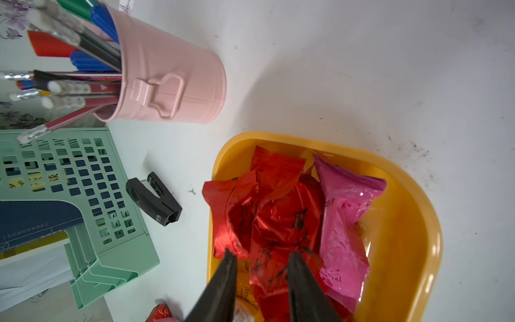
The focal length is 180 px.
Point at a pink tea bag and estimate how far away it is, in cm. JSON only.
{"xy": [351, 190], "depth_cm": 12.7}
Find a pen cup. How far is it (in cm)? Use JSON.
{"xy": [172, 73], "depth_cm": 16.4}
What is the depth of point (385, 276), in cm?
15.3
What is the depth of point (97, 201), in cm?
36.0
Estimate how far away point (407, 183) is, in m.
0.095
